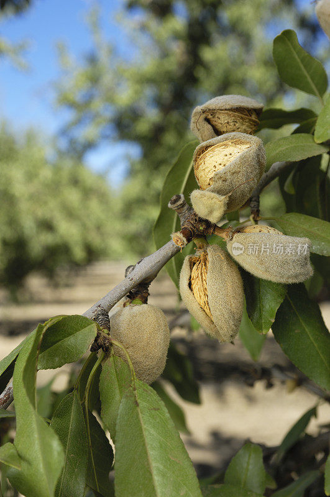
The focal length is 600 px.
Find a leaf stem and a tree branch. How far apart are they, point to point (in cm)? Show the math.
Leaf stem: pixel (91, 378), depth: about 25.8 cm
Tree branch: pixel (145, 263), depth: about 26.6 cm
Gap in the image plane: about 5.4 cm
Depth gap = 26.6 - 25.8 = 0.8 cm
Distance = sqrt(gap in the image plane^2 + depth gap^2) = sqrt(5.4^2 + 0.8^2) = 5.5 cm
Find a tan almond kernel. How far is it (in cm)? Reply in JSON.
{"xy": [200, 281], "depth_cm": 26.0}
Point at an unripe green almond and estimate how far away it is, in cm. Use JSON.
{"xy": [213, 292], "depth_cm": 25.1}
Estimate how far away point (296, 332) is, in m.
0.30
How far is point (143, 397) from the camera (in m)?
0.24
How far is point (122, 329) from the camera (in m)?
0.26
